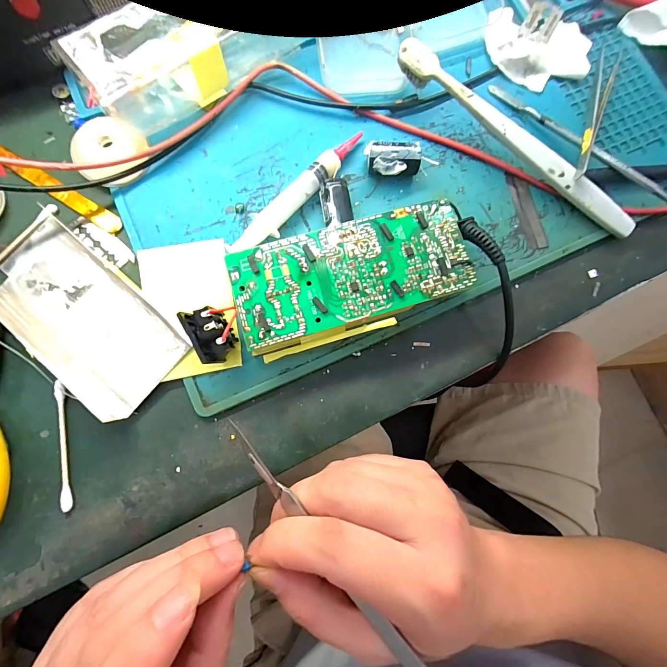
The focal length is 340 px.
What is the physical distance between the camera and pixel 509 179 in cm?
22.6

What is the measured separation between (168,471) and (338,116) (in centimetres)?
24.8

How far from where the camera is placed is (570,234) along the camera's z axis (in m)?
0.22

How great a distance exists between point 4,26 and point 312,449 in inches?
11.52

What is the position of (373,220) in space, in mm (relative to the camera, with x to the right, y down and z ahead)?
(23, -64, 194)

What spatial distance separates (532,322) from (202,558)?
8.58 inches

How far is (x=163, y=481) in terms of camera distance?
19.1cm

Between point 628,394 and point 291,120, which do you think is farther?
point 628,394

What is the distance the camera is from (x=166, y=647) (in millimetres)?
101

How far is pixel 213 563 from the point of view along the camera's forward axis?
136 millimetres

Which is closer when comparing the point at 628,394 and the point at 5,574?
the point at 5,574

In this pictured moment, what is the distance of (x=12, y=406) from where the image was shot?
19.4 centimetres

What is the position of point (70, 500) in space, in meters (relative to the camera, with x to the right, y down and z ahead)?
(-0.145, 0.092, 0.186)

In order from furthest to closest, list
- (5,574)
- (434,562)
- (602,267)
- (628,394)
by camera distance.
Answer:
1. (628,394)
2. (602,267)
3. (5,574)
4. (434,562)

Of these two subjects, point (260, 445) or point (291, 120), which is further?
point (291, 120)

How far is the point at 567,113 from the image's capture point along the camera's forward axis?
0.24 metres

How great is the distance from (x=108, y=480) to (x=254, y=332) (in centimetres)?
11.9

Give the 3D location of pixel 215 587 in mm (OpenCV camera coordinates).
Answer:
(-46, 100, 133)

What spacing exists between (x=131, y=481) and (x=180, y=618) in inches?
4.24

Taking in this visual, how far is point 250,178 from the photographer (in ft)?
0.72

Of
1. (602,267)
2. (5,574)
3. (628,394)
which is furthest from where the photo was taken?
(628,394)

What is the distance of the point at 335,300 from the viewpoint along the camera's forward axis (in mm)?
186

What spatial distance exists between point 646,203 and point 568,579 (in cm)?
24.4
